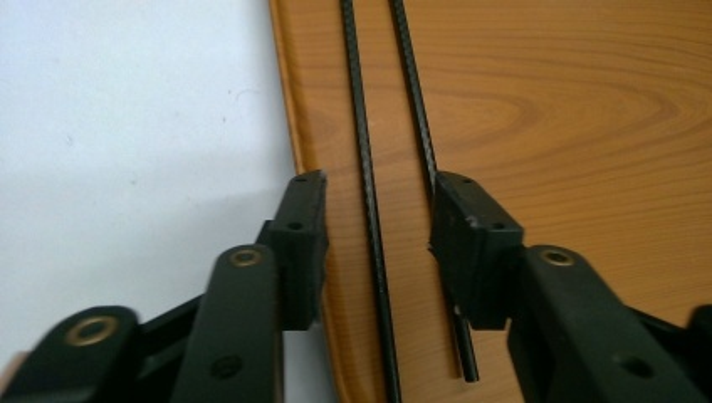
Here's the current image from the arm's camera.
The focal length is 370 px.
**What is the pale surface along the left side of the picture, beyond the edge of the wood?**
It is a plain, smooth whitish surface with a few small marks on it.

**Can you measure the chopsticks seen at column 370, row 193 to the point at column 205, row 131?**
66mm

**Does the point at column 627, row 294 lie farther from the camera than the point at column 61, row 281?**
yep

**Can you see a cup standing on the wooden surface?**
No, there's no cup in view.

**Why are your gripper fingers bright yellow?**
They aren't yellow; they're black.

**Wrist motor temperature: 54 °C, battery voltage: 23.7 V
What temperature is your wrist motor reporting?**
My wrist motor is reporting 54 °C.

